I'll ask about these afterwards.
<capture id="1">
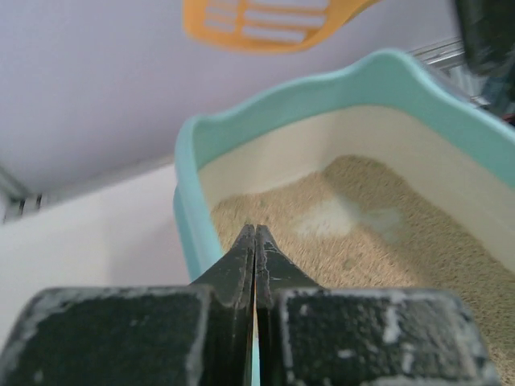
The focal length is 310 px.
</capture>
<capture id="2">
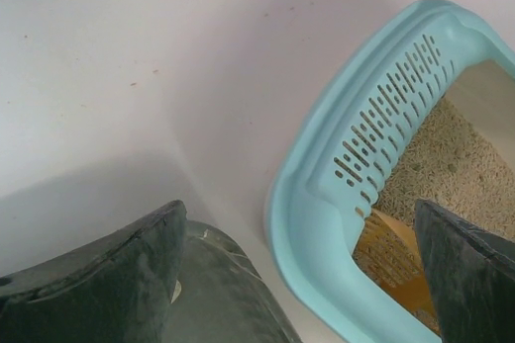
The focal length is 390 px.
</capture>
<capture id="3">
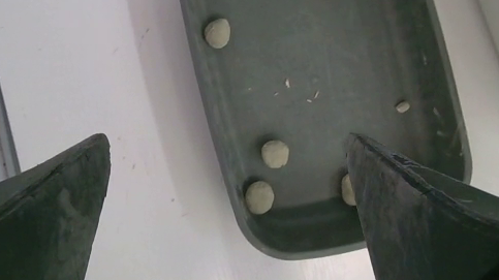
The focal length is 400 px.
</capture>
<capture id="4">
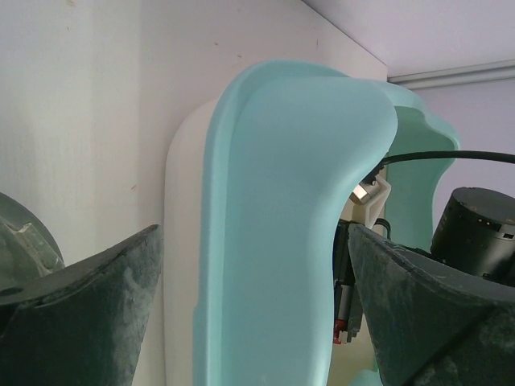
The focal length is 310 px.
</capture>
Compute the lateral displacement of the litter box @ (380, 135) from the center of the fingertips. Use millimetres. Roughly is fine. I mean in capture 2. Right 63 mm.
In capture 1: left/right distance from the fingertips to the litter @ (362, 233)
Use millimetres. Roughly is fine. Right 133 mm.
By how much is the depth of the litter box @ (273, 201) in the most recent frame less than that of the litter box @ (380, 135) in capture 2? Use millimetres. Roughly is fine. 121 mm.
